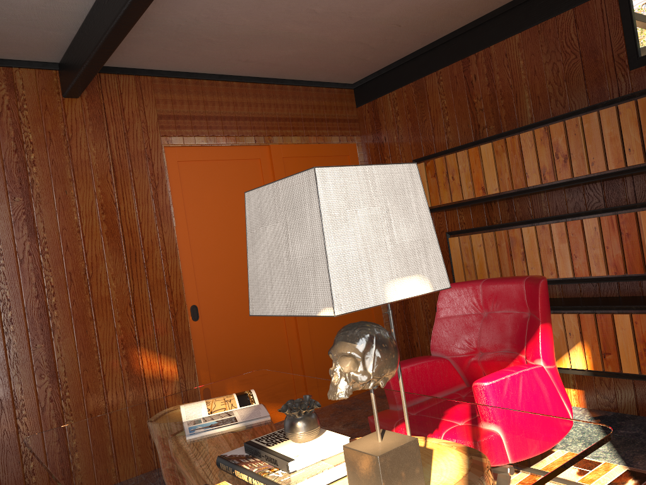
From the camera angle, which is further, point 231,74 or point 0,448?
point 231,74

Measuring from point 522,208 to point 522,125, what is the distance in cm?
53

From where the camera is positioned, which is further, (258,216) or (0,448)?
(0,448)

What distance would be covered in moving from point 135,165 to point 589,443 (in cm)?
309

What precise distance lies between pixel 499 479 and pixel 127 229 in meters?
2.88

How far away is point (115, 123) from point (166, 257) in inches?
36.1

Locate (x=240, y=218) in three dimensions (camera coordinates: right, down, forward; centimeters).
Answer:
(-61, -18, 410)

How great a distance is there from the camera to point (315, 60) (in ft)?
13.3

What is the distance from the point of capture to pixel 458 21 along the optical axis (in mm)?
3718

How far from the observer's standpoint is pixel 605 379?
131 inches

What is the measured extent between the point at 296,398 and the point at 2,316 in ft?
6.17

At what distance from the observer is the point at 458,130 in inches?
157

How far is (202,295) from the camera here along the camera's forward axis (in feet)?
12.7

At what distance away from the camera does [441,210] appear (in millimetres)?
3849

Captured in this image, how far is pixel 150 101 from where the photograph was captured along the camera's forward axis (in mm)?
3735

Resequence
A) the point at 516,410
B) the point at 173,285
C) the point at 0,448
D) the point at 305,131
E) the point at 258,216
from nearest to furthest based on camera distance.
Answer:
the point at 258,216
the point at 516,410
the point at 0,448
the point at 173,285
the point at 305,131

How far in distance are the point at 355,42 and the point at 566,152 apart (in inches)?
63.5

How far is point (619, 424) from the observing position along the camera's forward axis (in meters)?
3.12

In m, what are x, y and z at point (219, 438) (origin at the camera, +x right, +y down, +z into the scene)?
(-0.35, 0.66, 1.89)

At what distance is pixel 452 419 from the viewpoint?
173 centimetres

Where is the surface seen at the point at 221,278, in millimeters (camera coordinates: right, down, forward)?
(-722, 257, 3966)

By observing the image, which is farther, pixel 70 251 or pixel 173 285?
pixel 173 285

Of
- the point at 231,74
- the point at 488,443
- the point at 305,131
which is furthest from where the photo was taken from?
the point at 305,131
